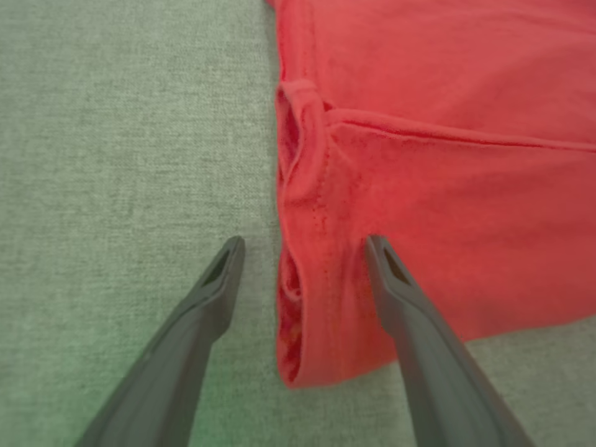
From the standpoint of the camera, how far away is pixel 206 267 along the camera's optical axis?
0.100 metres

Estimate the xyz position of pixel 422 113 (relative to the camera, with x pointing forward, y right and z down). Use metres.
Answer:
(0.136, 0.056, -0.049)

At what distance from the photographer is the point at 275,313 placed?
0.323 ft

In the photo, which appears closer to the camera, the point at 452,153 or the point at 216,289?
the point at 216,289

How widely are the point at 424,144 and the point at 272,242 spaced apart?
0.078 m

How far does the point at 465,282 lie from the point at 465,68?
0.111m

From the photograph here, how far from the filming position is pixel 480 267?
0.370 ft

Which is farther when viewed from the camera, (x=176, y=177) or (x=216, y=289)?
(x=176, y=177)

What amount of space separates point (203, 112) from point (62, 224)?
0.064 meters

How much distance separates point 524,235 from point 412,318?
0.083 m

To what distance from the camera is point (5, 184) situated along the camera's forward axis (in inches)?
4.01

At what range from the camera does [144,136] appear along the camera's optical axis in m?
0.114

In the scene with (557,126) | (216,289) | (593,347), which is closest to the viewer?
(216,289)

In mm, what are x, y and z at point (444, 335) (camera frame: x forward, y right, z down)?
(67, 34, 26)

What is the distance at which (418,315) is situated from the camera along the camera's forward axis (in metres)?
0.073

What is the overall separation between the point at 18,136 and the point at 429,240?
15.9cm

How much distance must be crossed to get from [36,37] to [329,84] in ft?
0.429

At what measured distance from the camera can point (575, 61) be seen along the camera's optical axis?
0.539ft

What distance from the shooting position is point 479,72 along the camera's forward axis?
151mm

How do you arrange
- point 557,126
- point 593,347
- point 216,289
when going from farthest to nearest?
1. point 557,126
2. point 593,347
3. point 216,289

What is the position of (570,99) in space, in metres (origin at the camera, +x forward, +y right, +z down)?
(0.153, 0.145, -0.066)

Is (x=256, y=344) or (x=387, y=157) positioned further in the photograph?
(x=387, y=157)

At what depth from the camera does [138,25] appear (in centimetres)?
13.8
